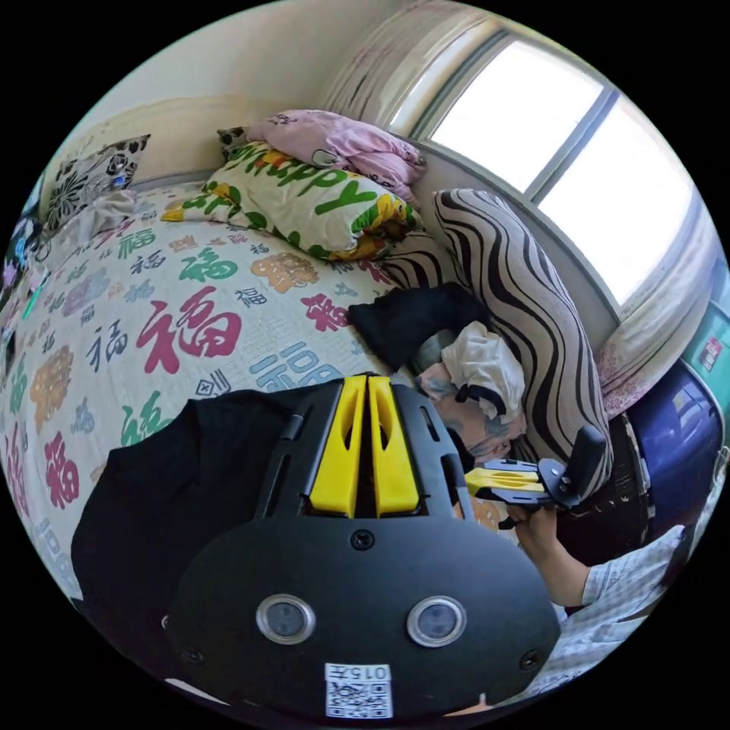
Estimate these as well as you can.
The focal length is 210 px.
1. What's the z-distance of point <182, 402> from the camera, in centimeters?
27.8 centimetres
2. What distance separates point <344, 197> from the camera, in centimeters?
58.1 centimetres
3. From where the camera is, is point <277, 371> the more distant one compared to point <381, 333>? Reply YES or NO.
NO
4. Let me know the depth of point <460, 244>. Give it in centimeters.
58.9 centimetres
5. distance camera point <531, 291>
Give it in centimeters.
45.3 centimetres
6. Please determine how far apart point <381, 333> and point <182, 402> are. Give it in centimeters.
46.2 centimetres
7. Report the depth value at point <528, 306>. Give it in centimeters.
45.4 centimetres
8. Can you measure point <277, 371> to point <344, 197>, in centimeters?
62.9 centimetres
